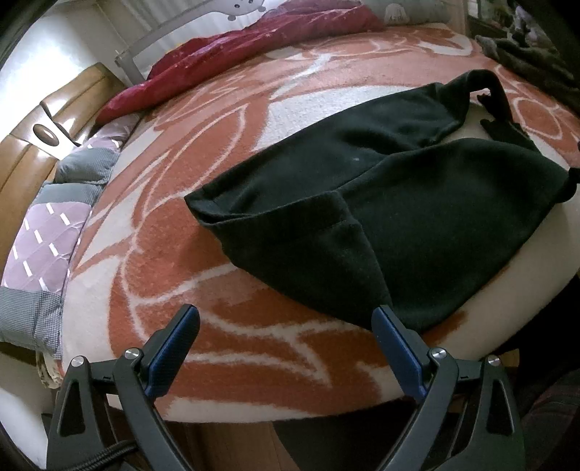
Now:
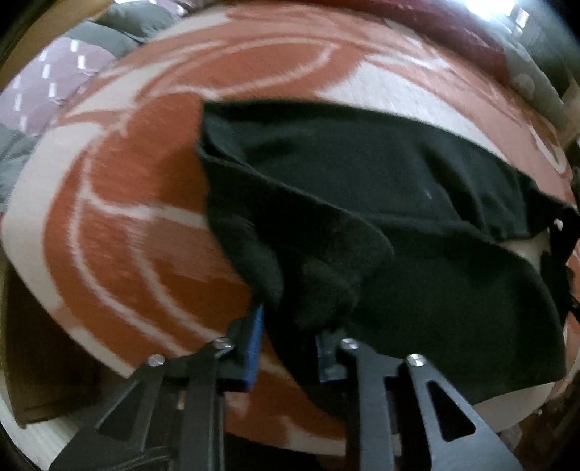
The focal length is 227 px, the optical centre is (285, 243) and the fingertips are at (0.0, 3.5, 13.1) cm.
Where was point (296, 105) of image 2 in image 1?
[244, 166]
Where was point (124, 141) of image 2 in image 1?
[145, 255]
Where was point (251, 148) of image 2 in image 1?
[234, 207]
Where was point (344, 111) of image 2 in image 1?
[276, 149]
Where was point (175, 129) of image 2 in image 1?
[179, 227]
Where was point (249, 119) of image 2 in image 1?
[222, 192]
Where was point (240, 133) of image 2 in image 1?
[221, 203]
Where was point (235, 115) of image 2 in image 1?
[210, 194]
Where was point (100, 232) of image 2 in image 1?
[164, 315]
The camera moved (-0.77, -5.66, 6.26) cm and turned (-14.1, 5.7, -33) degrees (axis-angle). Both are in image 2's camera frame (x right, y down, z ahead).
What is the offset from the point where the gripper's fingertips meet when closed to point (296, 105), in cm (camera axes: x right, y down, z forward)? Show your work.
Match in image 1: (244, 166)
Lens distortion: too large to triangulate
Depth ≈ 19.0 cm
Right of the camera ≈ 1.1 cm
Down from the camera ≈ -13.4 cm
Offset = (right, down, depth) - fingertips = (1.1, -13.4, 19.0) - (0.0, 3.5, 13.1) = (1.1, -16.9, 5.9) cm
Between the fingers? no
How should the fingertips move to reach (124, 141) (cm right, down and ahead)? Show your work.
Match in image 1: (145, 255)
Lens distortion: too large to triangulate
Depth ≈ 19.6 cm
Right of the camera ≈ -19.0 cm
Down from the camera ≈ -12.0 cm
Offset = (right, down, depth) - fingertips = (-19.0, -12.0, 19.6) - (0.0, 3.5, 13.1) = (-19.0, -15.5, 6.5) cm
Between the fingers? no
